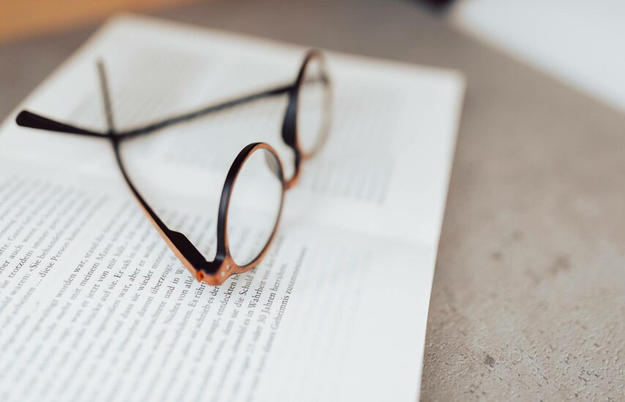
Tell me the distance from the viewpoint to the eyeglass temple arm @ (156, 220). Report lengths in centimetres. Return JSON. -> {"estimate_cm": 29.9}
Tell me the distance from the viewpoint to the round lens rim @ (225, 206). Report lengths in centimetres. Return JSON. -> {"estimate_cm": 27.2}
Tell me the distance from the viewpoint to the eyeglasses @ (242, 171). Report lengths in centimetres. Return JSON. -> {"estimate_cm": 32.4}
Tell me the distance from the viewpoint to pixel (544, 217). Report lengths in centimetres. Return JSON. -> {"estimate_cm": 34.5}
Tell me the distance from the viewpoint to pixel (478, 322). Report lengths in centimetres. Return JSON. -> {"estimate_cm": 29.9}
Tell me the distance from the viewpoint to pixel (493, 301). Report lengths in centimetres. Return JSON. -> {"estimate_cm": 30.7}
